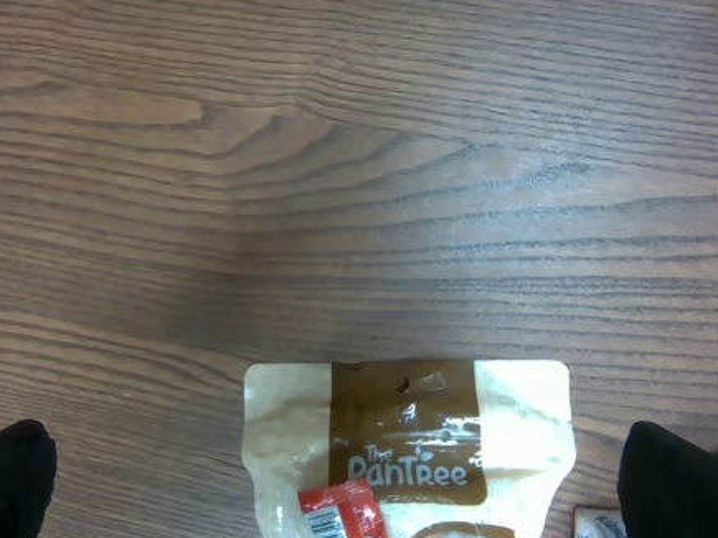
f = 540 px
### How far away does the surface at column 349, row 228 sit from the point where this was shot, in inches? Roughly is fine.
~10 inches

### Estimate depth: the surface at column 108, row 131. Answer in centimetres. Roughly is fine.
~27 centimetres

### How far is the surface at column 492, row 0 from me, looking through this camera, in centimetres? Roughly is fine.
~25 centimetres

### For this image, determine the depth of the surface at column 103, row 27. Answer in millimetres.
~262 millimetres

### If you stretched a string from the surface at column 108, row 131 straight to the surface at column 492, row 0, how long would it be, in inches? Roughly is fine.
~8 inches

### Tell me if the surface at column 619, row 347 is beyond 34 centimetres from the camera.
no

